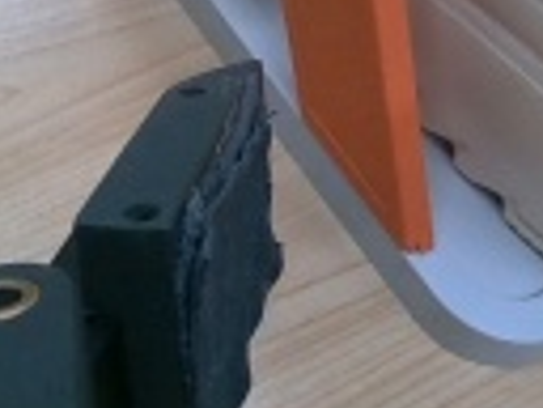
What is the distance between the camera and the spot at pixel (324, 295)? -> Estimated at 18.8 cm.
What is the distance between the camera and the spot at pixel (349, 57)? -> Estimated at 16.8 cm.
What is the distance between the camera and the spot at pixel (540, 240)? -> Estimated at 18.4 cm.
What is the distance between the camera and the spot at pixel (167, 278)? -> Estimated at 7.6 cm.
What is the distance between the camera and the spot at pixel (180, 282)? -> Estimated at 7.7 cm.
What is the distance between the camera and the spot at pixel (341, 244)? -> Estimated at 19.4 cm.
